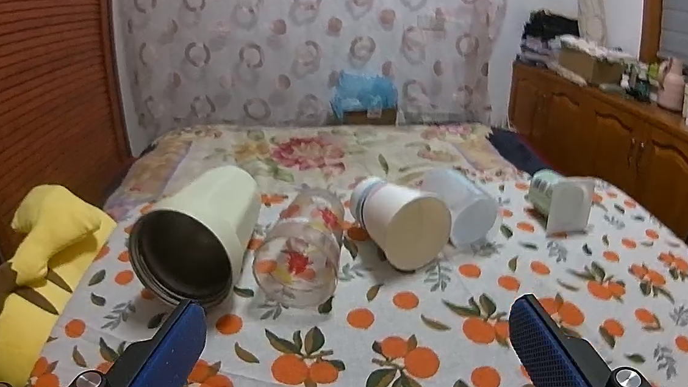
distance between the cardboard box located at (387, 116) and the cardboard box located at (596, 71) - 116.1 centimetres
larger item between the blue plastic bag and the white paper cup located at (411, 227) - The blue plastic bag
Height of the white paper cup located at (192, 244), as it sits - 8.9 centimetres
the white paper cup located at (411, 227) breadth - 6.2 centimetres
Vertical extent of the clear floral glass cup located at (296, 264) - 6.3 centimetres
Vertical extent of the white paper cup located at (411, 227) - 6.7 centimetres
